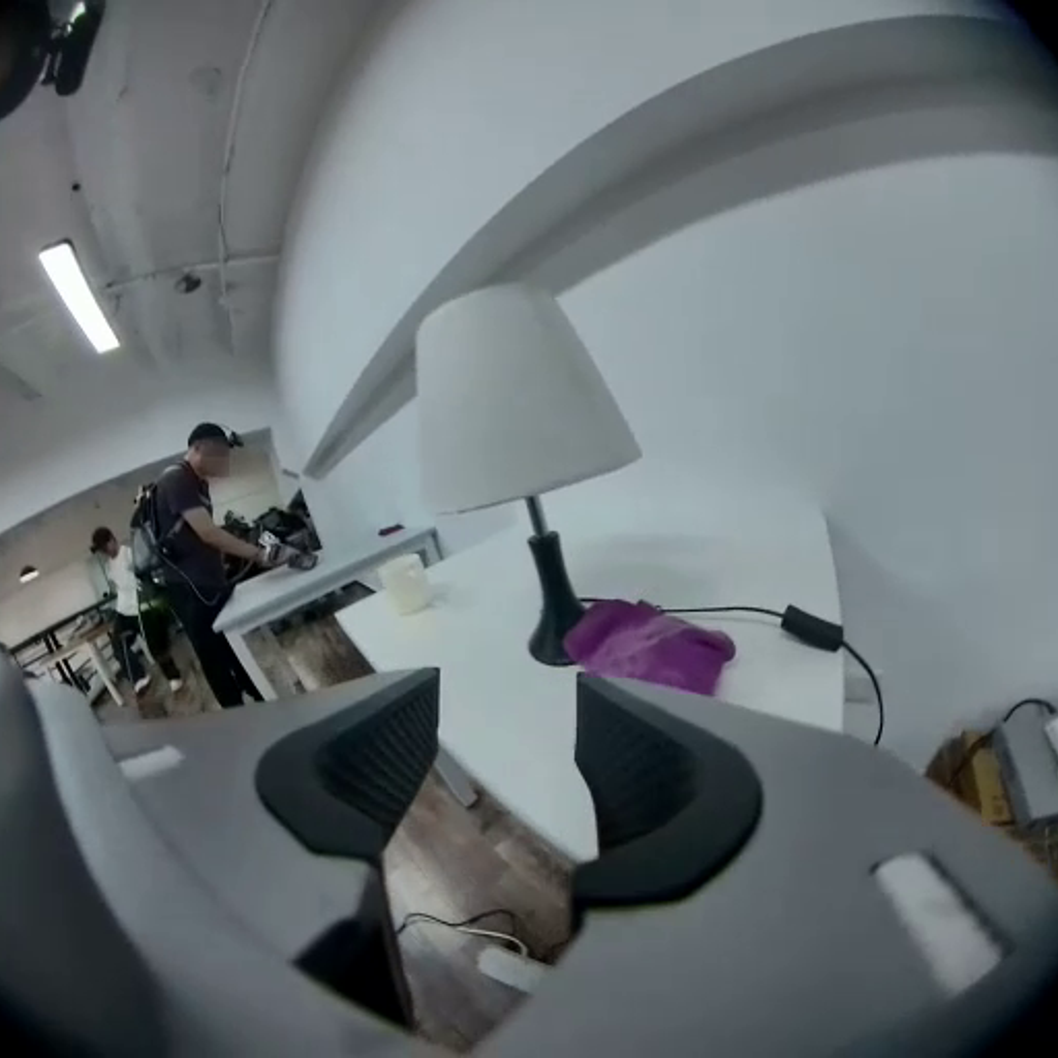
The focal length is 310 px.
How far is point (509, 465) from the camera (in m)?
0.21
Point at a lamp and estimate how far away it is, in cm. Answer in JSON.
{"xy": [519, 401], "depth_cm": 21.4}
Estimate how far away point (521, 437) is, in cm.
21.4
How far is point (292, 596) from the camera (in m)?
1.03
